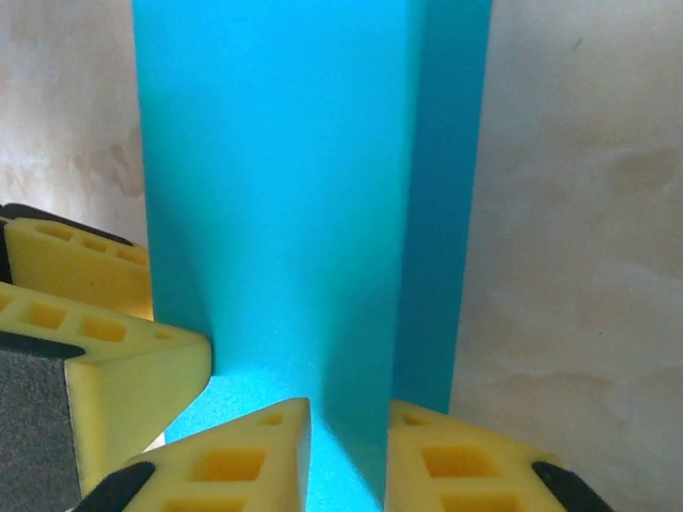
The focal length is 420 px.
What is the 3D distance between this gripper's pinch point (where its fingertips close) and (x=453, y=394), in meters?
0.025

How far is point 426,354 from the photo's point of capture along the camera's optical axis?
0.088 meters

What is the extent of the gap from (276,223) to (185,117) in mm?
34

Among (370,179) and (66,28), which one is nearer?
(370,179)

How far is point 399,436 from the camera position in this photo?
7.4cm

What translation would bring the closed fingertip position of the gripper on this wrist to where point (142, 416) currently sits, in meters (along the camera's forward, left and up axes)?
(0.002, 0.046, 0.000)

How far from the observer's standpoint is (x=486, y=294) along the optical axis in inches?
3.38

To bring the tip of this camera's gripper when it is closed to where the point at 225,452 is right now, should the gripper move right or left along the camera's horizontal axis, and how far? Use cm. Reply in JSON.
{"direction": "left", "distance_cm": 2.0}

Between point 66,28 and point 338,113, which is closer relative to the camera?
point 338,113

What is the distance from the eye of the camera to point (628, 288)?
0.232 feet

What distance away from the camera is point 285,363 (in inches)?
3.69

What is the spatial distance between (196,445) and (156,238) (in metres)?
0.059

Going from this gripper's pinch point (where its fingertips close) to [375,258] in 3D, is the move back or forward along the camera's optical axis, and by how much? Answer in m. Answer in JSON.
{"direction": "back", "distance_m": 0.020}

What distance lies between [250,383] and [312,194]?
0.171ft

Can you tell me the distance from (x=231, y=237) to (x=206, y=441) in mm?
43

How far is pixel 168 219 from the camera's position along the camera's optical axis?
0.344 ft

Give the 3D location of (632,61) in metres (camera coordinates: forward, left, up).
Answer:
(0.065, -0.045, 0.031)

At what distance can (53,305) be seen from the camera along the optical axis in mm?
95

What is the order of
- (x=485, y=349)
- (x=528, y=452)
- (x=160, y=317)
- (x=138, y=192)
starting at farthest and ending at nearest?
(x=138, y=192)
(x=160, y=317)
(x=485, y=349)
(x=528, y=452)

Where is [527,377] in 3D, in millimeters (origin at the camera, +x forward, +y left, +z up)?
(84, -37, -23)

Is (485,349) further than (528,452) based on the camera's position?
Yes

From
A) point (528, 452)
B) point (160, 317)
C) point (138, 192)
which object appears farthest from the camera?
point (138, 192)

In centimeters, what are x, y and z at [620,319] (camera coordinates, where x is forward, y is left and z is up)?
(7.2, -4.9, -1.0)

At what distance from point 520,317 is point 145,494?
7.0 centimetres

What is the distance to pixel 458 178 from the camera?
7.9 centimetres

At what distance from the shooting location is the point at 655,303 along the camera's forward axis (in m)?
0.069
